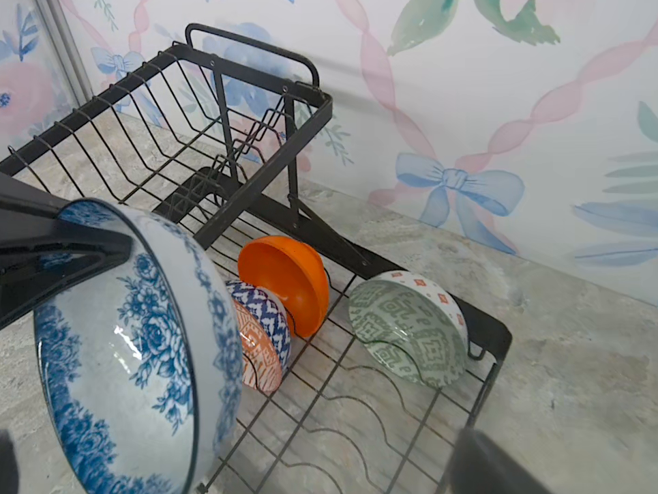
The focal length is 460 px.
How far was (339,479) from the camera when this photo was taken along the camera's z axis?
459 mm

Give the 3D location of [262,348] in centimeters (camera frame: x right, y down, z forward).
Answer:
(-6.7, 8.7, 43.5)

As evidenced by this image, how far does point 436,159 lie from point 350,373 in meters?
0.26

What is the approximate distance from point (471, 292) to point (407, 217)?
12.5cm

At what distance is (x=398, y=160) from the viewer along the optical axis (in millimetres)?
610

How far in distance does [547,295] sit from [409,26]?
1.070 ft

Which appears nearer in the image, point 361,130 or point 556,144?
point 556,144

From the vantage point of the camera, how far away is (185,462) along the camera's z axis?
0.20 meters

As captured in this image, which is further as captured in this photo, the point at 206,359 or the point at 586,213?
the point at 586,213

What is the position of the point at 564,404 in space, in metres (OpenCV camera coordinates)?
(0.219, 0.138, 0.519)

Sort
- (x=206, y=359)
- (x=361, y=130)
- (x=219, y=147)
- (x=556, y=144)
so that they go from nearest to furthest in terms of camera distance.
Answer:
1. (x=206, y=359)
2. (x=556, y=144)
3. (x=361, y=130)
4. (x=219, y=147)

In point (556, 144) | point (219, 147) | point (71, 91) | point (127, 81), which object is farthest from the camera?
point (71, 91)

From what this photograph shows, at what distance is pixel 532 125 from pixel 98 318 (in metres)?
0.46

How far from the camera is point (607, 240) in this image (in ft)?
1.85

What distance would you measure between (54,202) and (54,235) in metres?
0.02

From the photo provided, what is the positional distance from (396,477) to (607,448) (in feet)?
0.64

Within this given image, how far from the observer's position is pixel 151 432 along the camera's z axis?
212 millimetres

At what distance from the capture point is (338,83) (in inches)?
22.42

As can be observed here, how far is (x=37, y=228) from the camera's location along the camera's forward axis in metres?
0.17

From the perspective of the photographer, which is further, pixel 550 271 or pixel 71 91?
pixel 71 91

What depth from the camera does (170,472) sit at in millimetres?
197

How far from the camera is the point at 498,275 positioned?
0.60 m

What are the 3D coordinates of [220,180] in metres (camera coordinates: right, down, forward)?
(-0.152, -0.085, 0.606)
